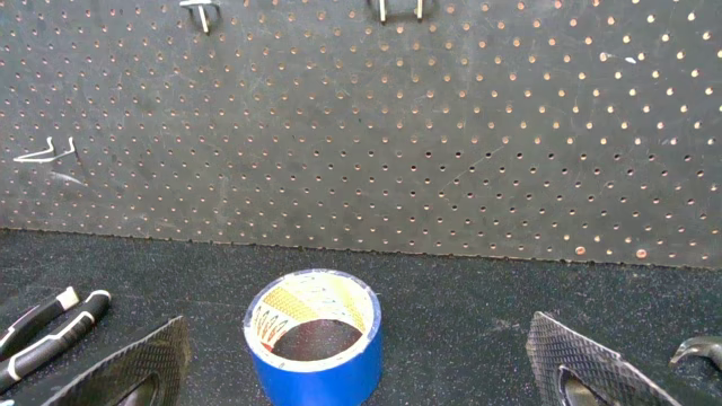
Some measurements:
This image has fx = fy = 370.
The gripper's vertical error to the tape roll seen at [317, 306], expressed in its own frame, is 13.6 cm down.
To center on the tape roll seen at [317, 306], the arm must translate left.
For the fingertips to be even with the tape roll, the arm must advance 14.9 cm.
